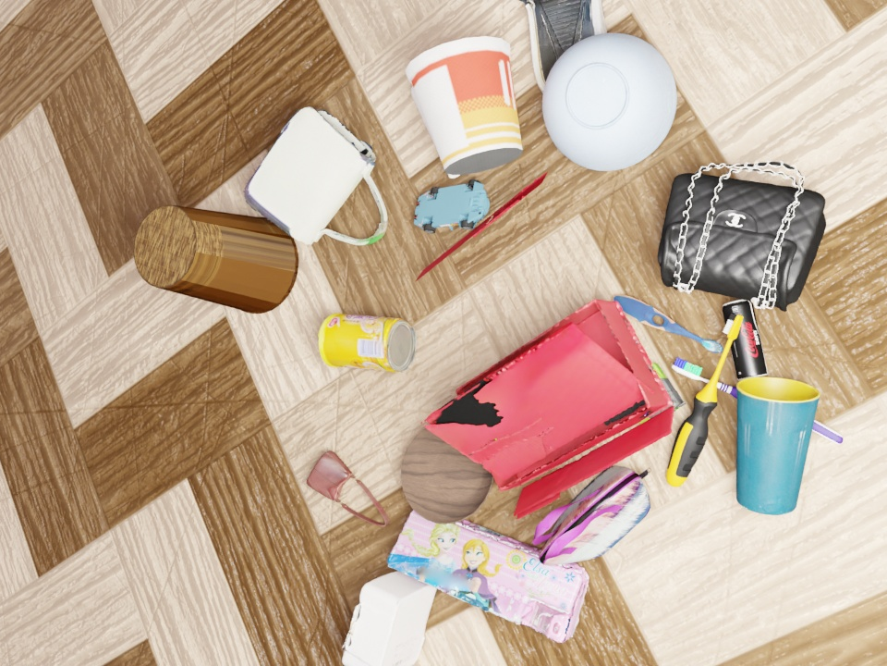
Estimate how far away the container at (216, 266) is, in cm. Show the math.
Opposite edges: (136, 234), (296, 278)
Physical size ≈ 21.2 cm
Size in the image = √((296 − 136)² + (278 − 234)²) = 166 px
Focal length ≈ 850 px
Distance from the camera = focal length × physical size / size in the image = 850 × 21.2 / 166 = 108.6 cm
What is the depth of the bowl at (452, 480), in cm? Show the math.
Opposite edges: (403, 454), (480, 505)
Physical size ≈ 11.0 cm
Size in the image = √((480 − 403)² + (505 − 454)²) = 92 px
Distance from the camera = focal length × physical size / size in the image = 850 × 11.0 / 92 = 101.6 cm
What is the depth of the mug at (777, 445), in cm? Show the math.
Opposite edges: (776, 377), (774, 515)
Physical size ≈ 13.5 cm
Size in the image = √((776 − 774)² + (515 − 377)²) = 138 px
Distance from the camera = focal length × physical size / size in the image = 850 × 13.5 / 138 = 83.2 cm
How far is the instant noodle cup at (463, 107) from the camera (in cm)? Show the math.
Opposite edges: (452, 41), (485, 171)
Physical size ≈ 15.5 cm
Size in the image = √((485 − 452)² + (171 − 41)²) = 134 px
Distance from the camera = focal length × physical size / size in the image = 850 × 15.5 / 134 = 98.3 cm
